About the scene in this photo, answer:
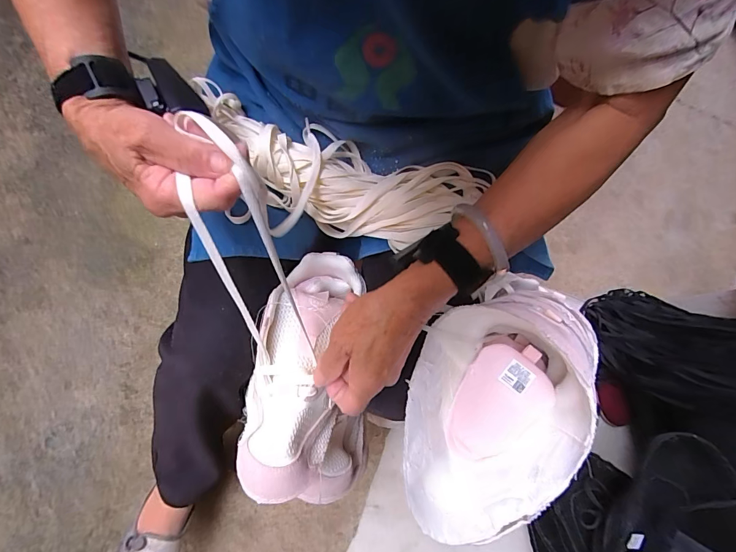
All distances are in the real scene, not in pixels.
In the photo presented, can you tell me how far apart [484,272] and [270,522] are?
0.661 m

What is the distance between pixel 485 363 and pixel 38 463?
0.834 m

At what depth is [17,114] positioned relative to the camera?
2.769 feet

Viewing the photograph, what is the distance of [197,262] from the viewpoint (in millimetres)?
360

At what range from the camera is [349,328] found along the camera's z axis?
0.279 m

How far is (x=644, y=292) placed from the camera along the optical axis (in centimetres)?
74.3

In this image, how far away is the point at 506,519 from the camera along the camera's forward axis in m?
0.299

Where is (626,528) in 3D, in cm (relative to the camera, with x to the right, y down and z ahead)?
(29.7, 29.0, 42.2)

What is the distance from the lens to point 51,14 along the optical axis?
0.262 metres

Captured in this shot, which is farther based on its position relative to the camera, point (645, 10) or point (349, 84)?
point (349, 84)

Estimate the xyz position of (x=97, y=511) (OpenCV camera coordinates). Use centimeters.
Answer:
(-49.3, 42.9, 66.8)

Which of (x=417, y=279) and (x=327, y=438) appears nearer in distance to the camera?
(x=417, y=279)

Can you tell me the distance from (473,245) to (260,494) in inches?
10.11

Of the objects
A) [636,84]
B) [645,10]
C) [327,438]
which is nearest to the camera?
[645,10]

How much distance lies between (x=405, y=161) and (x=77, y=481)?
2.673ft

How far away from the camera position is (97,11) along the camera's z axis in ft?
0.903

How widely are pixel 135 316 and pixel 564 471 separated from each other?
0.770 metres

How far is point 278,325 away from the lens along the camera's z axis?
1.127ft

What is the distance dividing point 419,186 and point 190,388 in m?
0.305

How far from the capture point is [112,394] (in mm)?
706

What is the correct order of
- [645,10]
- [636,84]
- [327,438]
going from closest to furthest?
[645,10], [636,84], [327,438]

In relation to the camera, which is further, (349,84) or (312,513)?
(312,513)

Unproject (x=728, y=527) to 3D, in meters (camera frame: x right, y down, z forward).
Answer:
(0.436, 0.305, 0.444)
